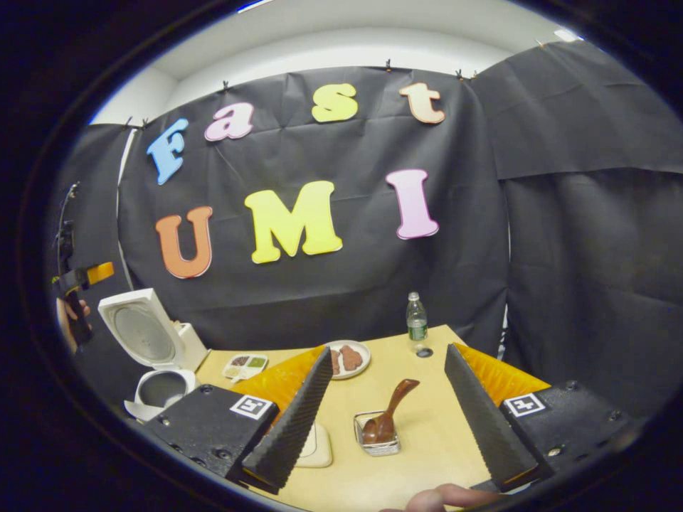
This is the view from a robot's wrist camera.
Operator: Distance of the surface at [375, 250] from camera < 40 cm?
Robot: no
